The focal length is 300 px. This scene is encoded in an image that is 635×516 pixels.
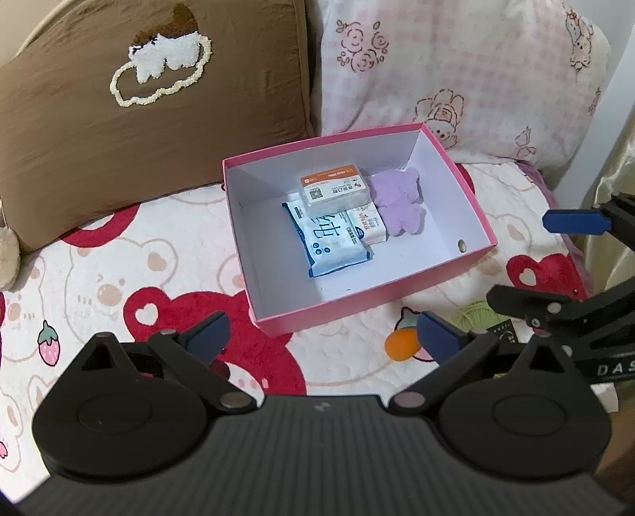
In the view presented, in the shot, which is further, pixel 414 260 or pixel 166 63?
pixel 414 260

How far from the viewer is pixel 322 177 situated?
0.40 m

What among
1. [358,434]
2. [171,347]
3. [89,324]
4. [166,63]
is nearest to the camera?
[358,434]

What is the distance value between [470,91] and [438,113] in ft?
0.23

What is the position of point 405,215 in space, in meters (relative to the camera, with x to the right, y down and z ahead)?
(0.117, -0.041, 0.397)

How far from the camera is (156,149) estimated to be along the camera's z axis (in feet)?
1.14

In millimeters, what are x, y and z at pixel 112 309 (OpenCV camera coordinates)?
(-304, 93, 347)

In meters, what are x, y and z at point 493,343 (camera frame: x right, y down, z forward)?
(0.057, 0.032, 0.082)

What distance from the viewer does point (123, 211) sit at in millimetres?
415

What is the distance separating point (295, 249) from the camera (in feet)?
1.32

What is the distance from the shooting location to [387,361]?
0.34 m

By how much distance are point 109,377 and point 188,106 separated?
35.5 centimetres

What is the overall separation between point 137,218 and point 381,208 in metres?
0.38

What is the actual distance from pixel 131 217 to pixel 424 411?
491mm

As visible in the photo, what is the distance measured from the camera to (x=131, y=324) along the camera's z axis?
0.34 m

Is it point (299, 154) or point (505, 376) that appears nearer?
point (505, 376)

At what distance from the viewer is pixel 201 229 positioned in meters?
0.41

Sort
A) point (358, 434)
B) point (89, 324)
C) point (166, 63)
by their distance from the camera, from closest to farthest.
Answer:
point (358, 434) < point (166, 63) < point (89, 324)

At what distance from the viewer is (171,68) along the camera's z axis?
28.3cm

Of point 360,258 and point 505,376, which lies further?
point 360,258

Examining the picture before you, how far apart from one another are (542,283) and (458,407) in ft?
1.53

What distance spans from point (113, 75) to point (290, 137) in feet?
0.90

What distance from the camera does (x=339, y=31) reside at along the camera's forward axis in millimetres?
310
